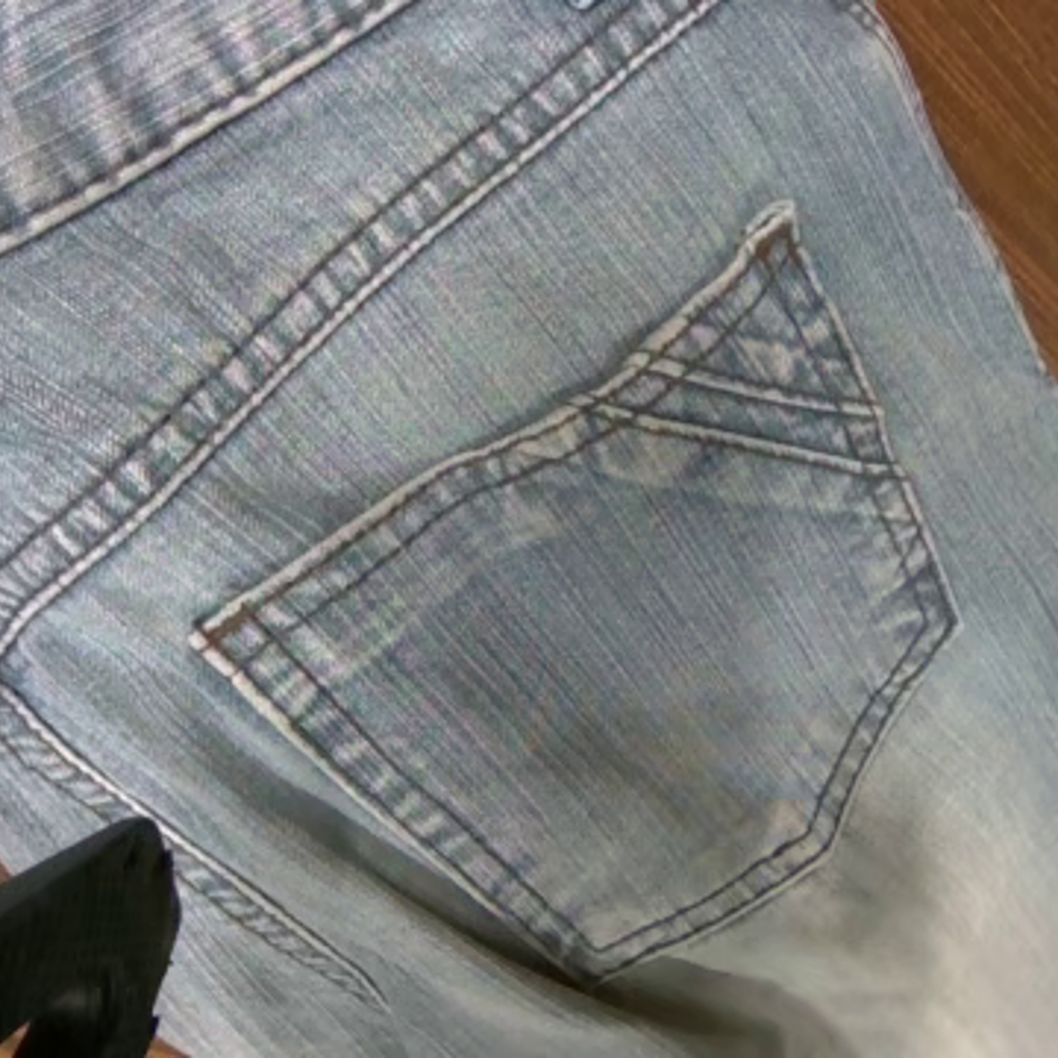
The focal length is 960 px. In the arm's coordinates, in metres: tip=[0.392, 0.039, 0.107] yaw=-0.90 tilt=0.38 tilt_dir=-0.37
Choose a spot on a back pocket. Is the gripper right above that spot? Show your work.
Back pocket: at (592, 656)
Spot straight below the gripper: (457, 550)
Error right in the image ~ 0.030 m
Error up in the image ~ -0.029 m
Image right, in the arm's axes = (cos(yaw), sin(yaw)) = (cos(-0.90), sin(-0.90)) = (0.622, -0.783)
Image up, in the arm's axes = (-sin(yaw), cos(yaw)) = (0.783, 0.622)
Move = error right * image right + error up * image up = 0.030 * (0.622, -0.783) + (-0.029) * (0.783, 0.622) = (-0.004, -0.042) m
Goal = tip + move = (0.392, 0.039) + (-0.004, -0.042) = (0.388, -0.003) m
Distance to move = sqrt((-0.004)**2 + (-0.042)**2) = 0.042 m
Lined up (within 0.02 m)? 0.042 >= 0.02, so no
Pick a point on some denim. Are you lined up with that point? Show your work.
Denim: at (409, 483)
Spot straight below the gripper: (457, 550)
Error right in the image ~ -0.009 m
Error up in the image ~ 0.015 m
Image right, in the arm's axes = (cos(yaw), sin(yaw)) = (cos(-0.90), sin(-0.90)) = (0.622, -0.783)
Image up, in the arm's axes = (-sin(yaw), cos(yaw)) = (0.783, 0.622)
Move = error right * image right + error up * image up = -0.009 * (0.622, -0.783) + 0.015 * (0.783, 0.622) = (0.006, 0.016) m
Goal = tip + move = (0.392, 0.039) + (0.006, 0.016) = (0.398, 0.055) m
Distance to move = sqrt(0.006**2 + 0.016**2) = 0.017 m
Lined up (within 0.02 m)? 0.017 < 0.02, so yes
